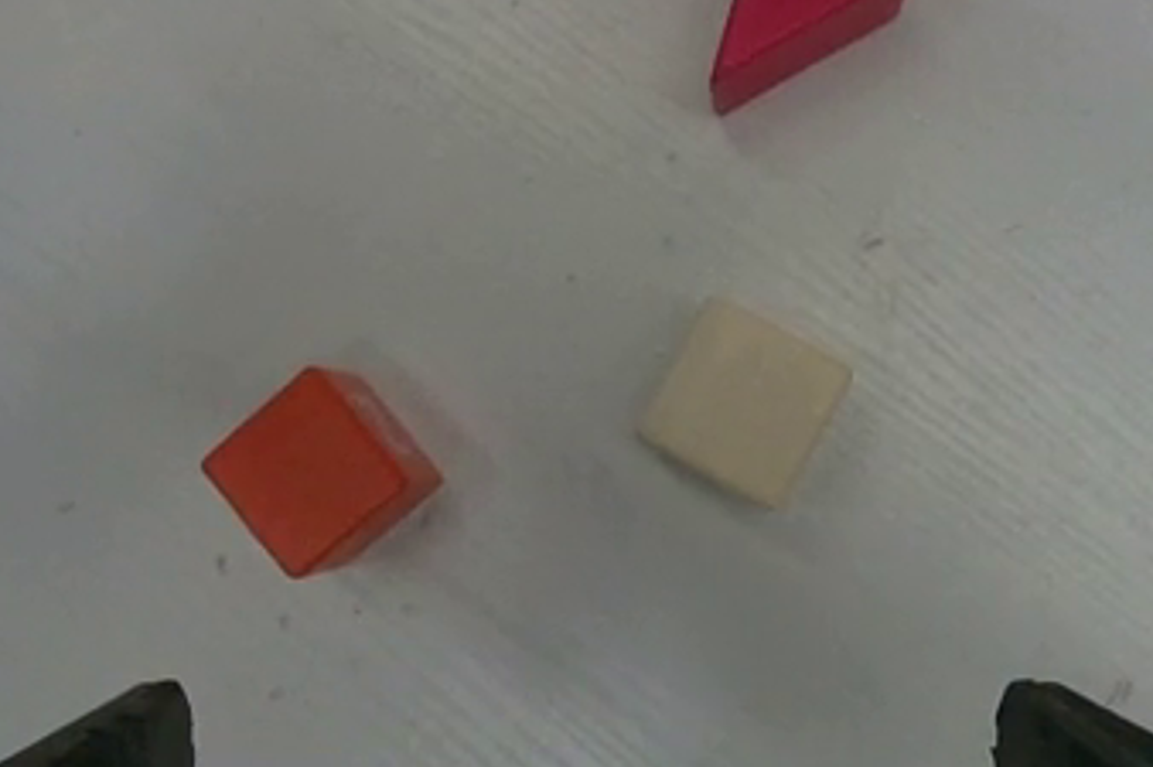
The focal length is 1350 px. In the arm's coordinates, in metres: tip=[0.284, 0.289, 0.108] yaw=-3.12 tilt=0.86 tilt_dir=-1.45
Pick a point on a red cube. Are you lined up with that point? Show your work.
Red cube: at (325, 468)
Spot straight below the gripper: (673, 596)
Error right in the image ~ -0.062 m
Error up in the image ~ 0.025 m
Image right, in the arm's axes = (cos(yaw), sin(yaw)) = (cos(-3.12), sin(-3.12)) = (-1.000, -0.022)
Image up, in the arm's axes = (-sin(yaw), cos(yaw)) = (0.022, -1.000)
Move = error right * image right + error up * image up = -0.062 * (-1.000, -0.022) + 0.025 * (0.022, -1.000) = (0.063, -0.024) m
Target = tip + move = (0.284, 0.289) + (0.063, -0.024) = (0.347, 0.265) m
Distance to move = sqrt(0.063**2 + (-0.024)**2) = 0.067 m
Lined up (within 0.02 m)? 0.067 >= 0.02, so no
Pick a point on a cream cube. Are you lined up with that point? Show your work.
Cream cube: at (748, 397)
Spot straight below the gripper: (673, 596)
Error right in the image ~ 0.015 m
Error up in the image ~ 0.038 m
Image right, in the arm's axes = (cos(yaw), sin(yaw)) = (cos(-3.12), sin(-3.12)) = (-1.000, -0.022)
Image up, in the arm's axes = (-sin(yaw), cos(yaw)) = (0.022, -1.000)
Move = error right * image right + error up * image up = 0.015 * (-1.000, -0.022) + 0.038 * (0.022, -1.000) = (-0.014, -0.038) m
Target = tip + move = (0.284, 0.289) + (-0.014, -0.038) = (0.270, 0.251) m
Distance to move = sqrt((-0.014)**2 + (-0.038)**2) = 0.040 m
Lined up (within 0.02 m)? 0.040 >= 0.02, so no
